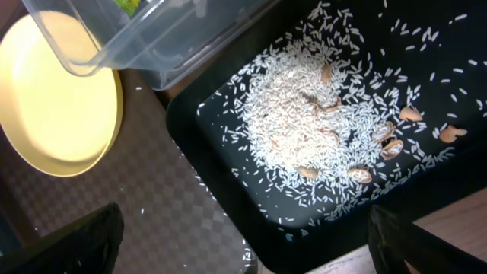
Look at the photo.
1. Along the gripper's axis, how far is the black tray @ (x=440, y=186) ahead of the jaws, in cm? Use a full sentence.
The approach depth from the fingertips to the black tray @ (x=440, y=186) is about 8.3 cm.
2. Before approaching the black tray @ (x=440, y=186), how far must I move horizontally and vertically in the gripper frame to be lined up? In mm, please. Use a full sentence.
Aligning the claw with the black tray @ (x=440, y=186) in the gripper frame takes 151 mm to the right and 41 mm down.
